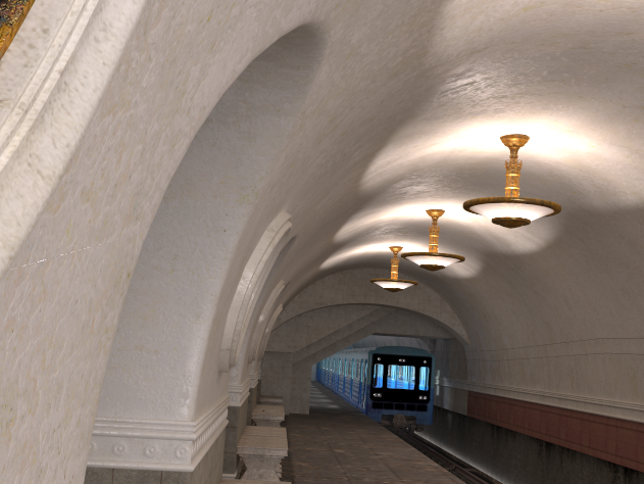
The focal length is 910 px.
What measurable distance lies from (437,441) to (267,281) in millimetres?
19728

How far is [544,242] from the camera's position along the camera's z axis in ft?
44.7

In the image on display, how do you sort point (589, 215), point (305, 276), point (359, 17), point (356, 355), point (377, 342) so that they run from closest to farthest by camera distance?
point (359, 17) < point (589, 215) < point (305, 276) < point (356, 355) < point (377, 342)

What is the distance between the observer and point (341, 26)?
3.64 m

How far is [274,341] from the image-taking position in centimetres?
2418

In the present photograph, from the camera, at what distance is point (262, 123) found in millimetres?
4291

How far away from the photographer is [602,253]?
12148 millimetres

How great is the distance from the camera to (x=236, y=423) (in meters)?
10.7

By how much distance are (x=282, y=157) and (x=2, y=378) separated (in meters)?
3.35

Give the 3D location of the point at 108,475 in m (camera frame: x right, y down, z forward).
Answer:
(-1.11, 1.22, 4.74)

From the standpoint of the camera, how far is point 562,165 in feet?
33.3

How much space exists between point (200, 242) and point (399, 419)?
24.3 m

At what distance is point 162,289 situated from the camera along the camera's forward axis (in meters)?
4.81

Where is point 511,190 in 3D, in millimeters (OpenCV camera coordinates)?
(1955, -531, 9258)

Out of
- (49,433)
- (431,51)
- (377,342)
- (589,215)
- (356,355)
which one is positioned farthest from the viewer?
(377,342)

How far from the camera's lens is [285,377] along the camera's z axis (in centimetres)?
2481

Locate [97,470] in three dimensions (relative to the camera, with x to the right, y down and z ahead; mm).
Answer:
(-1168, 1189, 4743)

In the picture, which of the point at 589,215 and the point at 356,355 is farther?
the point at 356,355

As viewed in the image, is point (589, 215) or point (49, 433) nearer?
point (49, 433)

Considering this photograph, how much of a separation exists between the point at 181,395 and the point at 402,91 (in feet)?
8.92

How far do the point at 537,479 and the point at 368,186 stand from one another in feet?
31.9

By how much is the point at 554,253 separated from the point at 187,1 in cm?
1261

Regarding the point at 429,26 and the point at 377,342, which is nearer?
the point at 429,26
